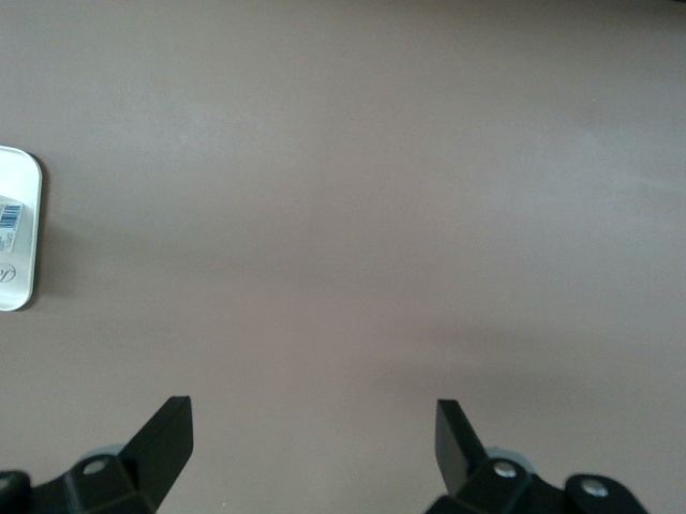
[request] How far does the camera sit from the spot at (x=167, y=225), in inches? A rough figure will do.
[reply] Depth: 22 in.
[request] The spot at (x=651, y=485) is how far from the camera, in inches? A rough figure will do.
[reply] Around 25 in.
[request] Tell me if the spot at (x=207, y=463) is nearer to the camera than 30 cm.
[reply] nope
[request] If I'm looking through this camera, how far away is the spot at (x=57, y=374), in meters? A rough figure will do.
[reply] That's 0.59 m.
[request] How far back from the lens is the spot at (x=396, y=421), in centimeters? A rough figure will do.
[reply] 60 cm.
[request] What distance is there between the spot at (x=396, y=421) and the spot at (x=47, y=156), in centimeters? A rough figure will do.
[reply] Around 60 cm.
